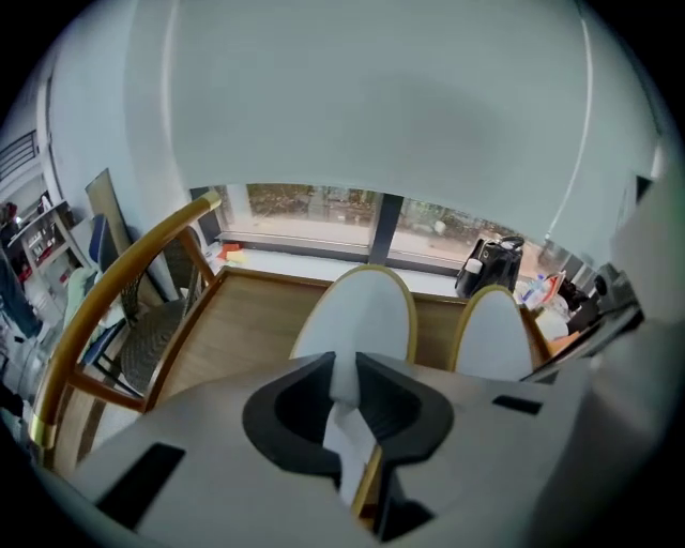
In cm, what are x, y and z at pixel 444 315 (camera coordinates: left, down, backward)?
(-17.1, 6.9, -23.8)

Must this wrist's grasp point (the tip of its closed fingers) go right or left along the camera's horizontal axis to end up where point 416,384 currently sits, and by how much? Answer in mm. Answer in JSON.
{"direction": "right", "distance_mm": 25}

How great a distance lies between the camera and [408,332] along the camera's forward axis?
0.130 meters

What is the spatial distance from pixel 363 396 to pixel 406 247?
835mm

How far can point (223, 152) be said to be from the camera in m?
0.420

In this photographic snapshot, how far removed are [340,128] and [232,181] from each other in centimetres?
43.0

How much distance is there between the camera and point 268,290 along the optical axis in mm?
252

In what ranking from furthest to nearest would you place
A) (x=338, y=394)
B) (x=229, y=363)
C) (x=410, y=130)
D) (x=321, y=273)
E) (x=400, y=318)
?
1. (x=321, y=273)
2. (x=410, y=130)
3. (x=229, y=363)
4. (x=400, y=318)
5. (x=338, y=394)

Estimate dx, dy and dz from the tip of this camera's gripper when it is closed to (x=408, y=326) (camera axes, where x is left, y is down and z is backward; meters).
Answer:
(-0.050, -0.007, -0.022)

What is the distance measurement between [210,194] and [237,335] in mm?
229

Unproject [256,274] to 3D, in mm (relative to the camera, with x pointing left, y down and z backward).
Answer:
(149, 2, -263)

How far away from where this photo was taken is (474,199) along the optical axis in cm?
44.7

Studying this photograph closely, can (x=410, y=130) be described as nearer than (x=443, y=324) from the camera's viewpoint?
No

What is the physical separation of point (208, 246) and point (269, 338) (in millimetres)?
889

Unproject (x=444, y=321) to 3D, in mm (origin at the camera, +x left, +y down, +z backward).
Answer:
(-166, 78, -230)

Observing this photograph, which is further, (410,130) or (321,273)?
(321,273)

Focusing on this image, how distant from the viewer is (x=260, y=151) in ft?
1.391

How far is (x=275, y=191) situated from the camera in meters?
0.746

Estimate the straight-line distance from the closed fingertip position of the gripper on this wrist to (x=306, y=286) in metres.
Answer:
0.170

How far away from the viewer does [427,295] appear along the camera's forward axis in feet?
0.831

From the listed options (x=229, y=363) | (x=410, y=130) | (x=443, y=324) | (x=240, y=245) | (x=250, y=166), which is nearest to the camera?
(x=229, y=363)

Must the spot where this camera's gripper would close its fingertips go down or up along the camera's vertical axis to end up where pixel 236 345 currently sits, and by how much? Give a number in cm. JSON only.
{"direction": "down", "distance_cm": 4.3}

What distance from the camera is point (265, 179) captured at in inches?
19.16

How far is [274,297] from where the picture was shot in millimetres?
245

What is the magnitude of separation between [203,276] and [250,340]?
148mm

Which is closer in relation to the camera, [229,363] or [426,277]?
[229,363]

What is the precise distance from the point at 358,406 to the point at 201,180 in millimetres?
851
